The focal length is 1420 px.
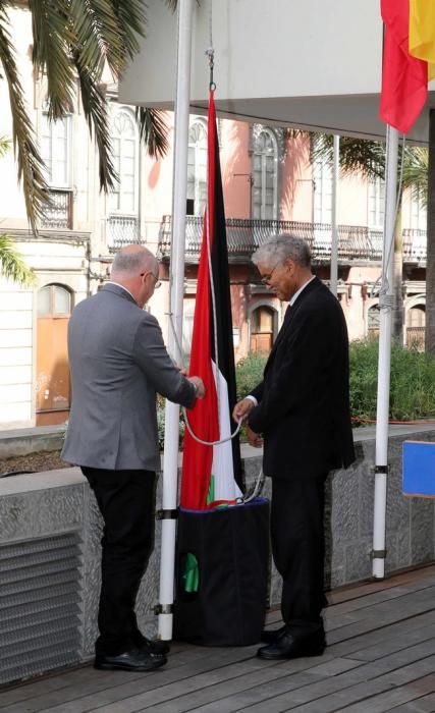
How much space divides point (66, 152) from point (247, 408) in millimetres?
28784

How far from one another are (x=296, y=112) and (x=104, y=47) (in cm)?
156

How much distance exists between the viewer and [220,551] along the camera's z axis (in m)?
6.05

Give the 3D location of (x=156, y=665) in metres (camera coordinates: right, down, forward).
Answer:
(-0.25, 1.25, 5.73)

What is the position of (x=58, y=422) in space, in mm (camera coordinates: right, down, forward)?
(-3738, 1546, 33312)

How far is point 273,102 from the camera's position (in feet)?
32.3

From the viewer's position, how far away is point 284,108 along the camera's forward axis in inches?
407

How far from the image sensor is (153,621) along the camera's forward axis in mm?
6223

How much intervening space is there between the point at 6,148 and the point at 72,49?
41.7 feet

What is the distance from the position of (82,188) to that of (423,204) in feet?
37.8

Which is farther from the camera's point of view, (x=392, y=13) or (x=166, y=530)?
(x=392, y=13)

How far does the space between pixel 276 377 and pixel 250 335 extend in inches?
1362

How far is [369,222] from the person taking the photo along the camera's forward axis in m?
45.4

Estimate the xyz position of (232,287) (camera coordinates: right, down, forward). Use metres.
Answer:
(0.43, -1.94, 40.03)

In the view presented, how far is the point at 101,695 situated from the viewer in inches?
212

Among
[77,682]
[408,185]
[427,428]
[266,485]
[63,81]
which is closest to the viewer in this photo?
[77,682]

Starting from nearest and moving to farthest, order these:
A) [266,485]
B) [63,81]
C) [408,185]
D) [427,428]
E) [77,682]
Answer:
[77,682] → [266,485] → [427,428] → [63,81] → [408,185]

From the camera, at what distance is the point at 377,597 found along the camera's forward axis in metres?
7.25

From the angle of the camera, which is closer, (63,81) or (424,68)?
(424,68)

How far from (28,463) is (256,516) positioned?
2.25m

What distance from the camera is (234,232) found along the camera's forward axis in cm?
4034

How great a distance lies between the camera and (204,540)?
19.9ft

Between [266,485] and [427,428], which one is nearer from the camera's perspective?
[266,485]
